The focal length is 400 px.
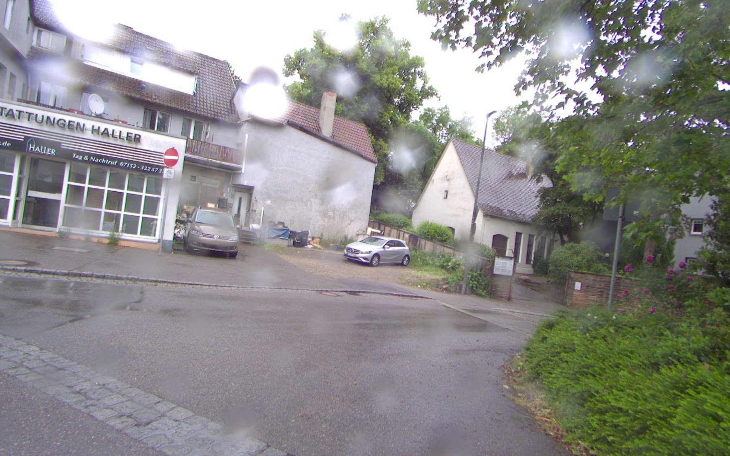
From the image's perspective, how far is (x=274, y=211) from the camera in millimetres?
25641

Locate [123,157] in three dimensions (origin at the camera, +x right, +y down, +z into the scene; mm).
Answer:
(-7927, -2230, 13422)

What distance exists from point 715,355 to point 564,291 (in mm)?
20274

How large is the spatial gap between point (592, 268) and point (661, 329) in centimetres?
1937

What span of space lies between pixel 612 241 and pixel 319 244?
23.0m

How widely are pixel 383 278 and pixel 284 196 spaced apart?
11078 mm

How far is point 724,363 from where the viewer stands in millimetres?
3540

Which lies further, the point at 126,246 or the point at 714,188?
the point at 126,246

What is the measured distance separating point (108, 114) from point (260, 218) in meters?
9.52

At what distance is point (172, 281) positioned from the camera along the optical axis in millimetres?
8917

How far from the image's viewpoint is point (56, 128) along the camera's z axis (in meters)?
12.7

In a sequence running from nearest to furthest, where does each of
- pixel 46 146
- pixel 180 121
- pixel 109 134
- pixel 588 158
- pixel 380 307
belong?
pixel 588 158, pixel 380 307, pixel 46 146, pixel 109 134, pixel 180 121

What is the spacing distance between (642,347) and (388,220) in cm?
2695

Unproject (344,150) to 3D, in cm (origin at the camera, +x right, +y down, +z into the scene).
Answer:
(-140, -505, 2769)

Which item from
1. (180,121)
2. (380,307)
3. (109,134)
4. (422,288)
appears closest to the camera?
(380,307)

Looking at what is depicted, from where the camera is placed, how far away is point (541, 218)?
29.3 meters

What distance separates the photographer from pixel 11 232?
11.9 meters

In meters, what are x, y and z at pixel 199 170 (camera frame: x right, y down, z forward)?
(-9.90, -3.30, 24.35)

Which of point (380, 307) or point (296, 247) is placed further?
point (296, 247)

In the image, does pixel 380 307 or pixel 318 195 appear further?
pixel 318 195

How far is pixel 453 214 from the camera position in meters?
33.2

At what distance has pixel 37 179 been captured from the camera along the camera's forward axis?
1639 cm

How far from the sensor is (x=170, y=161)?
12429 mm
